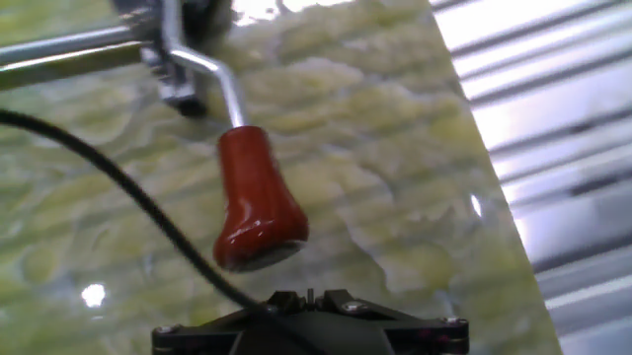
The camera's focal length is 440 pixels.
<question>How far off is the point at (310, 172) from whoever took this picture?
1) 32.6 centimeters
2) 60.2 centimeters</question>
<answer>1</answer>
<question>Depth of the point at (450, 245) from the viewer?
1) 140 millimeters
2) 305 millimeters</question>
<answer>2</answer>
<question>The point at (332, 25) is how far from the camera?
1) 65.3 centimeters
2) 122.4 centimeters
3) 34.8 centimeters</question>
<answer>3</answer>
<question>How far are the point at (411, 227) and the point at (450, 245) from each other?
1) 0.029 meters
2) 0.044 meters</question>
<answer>1</answer>
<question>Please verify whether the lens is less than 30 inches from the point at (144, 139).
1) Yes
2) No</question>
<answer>1</answer>
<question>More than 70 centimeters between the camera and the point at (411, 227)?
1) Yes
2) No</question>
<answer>2</answer>
